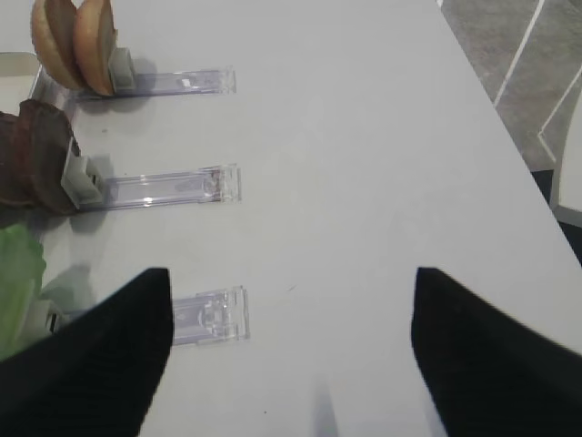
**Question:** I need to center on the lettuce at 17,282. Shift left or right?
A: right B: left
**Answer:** B

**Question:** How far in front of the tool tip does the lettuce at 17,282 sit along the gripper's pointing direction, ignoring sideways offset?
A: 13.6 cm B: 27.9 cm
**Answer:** A

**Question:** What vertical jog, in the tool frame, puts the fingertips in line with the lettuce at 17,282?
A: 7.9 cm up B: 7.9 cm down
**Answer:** B

